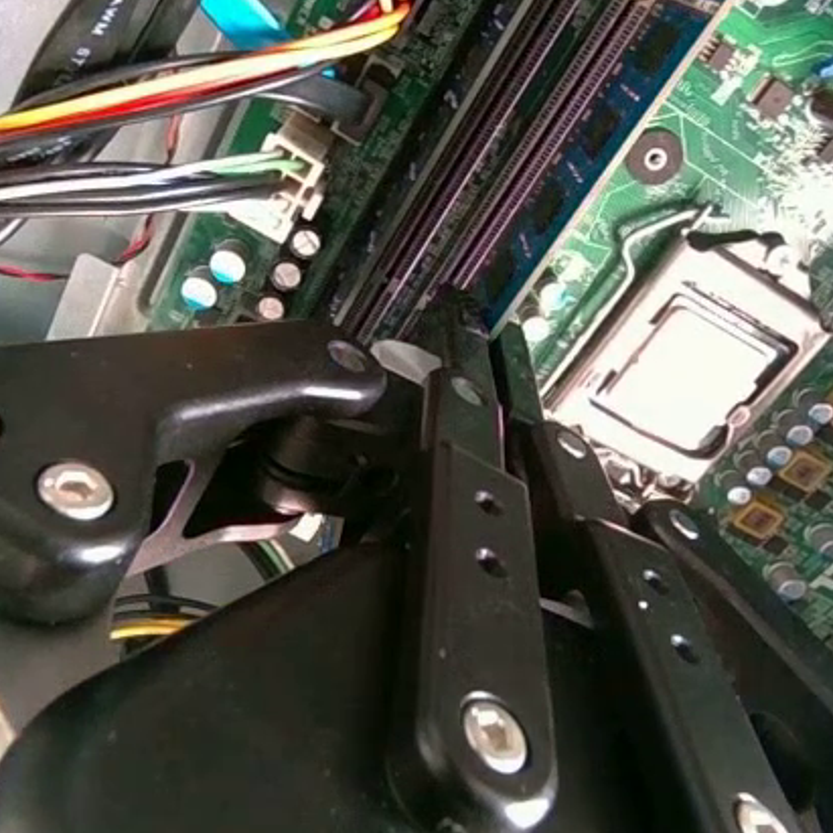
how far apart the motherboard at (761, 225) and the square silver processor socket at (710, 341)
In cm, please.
I'd say 2.8 centimeters.
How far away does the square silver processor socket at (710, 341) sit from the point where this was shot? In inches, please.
Its depth is about 7.4 inches.
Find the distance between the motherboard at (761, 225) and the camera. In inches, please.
7.0 inches, roughly.
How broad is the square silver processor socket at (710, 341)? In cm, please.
Probably around 5.5 centimeters.
